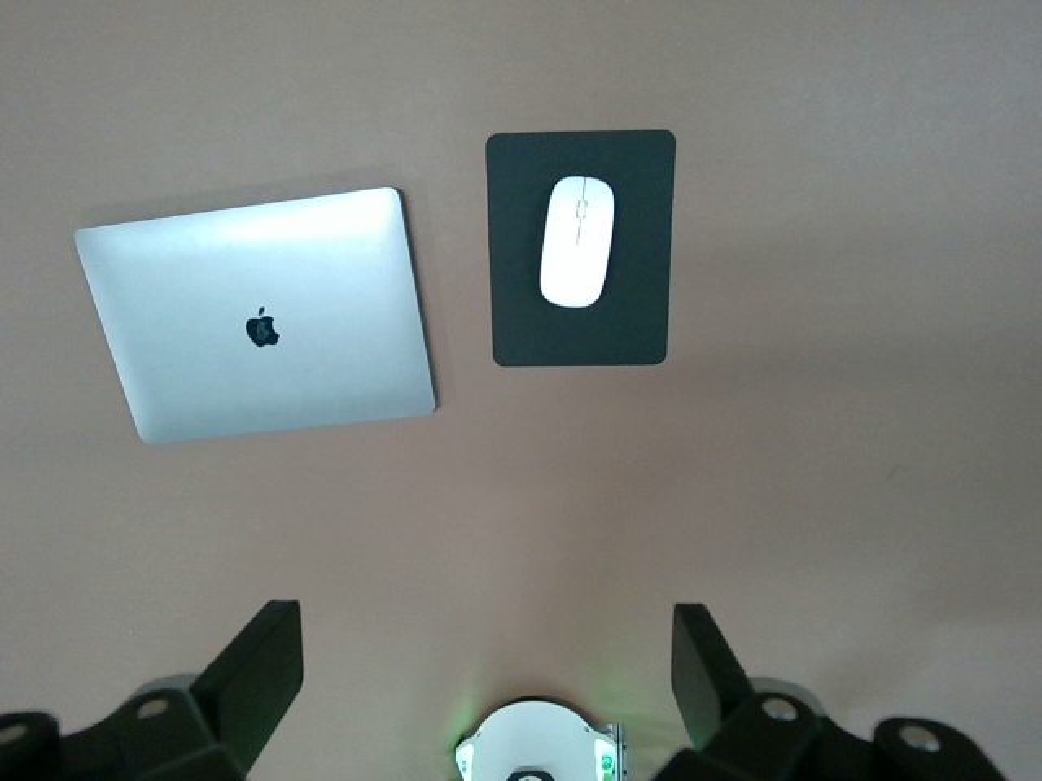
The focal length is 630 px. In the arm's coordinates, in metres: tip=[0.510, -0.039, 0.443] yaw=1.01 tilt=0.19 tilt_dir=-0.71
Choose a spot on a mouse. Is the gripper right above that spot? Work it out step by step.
Mouse: at (580, 212)
Going straight down, the gripper lands at: (527, 334)
Offset right in the image: about 0.049 m
Offset up in the image: about 0.111 m
Image right, in the arm's axes = (cos(yaw), sin(yaw)) = (cos(1.01), sin(1.01)) = (0.532, 0.847)
Image up, in the arm's axes = (-sin(yaw), cos(yaw)) = (-0.847, 0.532)
Move = offset right * image right + offset up * image up = 0.049 * (0.532, 0.847) + 0.111 * (-0.847, 0.532) = (-0.068, 0.101) m
Target = tip + move = (0.510, -0.039) + (-0.068, 0.101) = (0.442, 0.062) m
Length of the move = sqrt((-0.068)^2 + 0.101^2) = 0.122 m
Lined up (within 0.02 m)? 0.122 >= 0.02, so no
